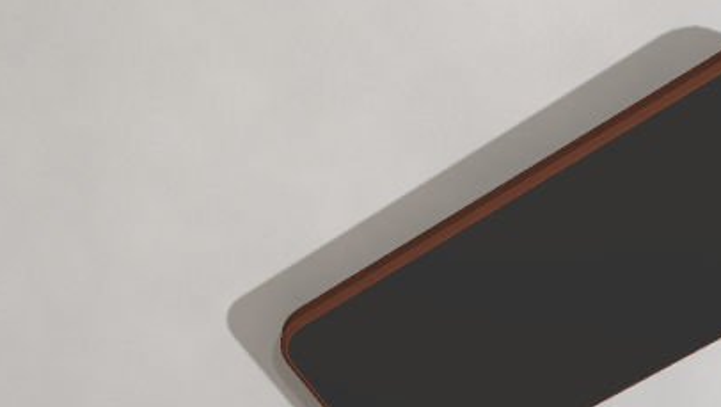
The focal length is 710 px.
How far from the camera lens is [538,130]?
178 millimetres

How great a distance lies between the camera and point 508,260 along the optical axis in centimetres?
18.2

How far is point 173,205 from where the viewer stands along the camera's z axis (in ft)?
0.595

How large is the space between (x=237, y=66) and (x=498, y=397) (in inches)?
4.44

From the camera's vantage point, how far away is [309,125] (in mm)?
175

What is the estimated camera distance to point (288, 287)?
0.629 feet

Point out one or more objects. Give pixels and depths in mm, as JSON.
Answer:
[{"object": "phone", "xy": [583, 272], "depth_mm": 184}]

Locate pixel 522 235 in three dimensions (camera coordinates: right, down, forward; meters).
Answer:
(0.041, 0.008, 0.179)

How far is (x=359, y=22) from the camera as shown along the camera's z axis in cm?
16.6

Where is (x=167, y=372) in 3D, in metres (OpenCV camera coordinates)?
(-0.054, 0.047, 0.200)

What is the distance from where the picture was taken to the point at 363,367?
192 millimetres

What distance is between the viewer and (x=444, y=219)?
18.4 centimetres
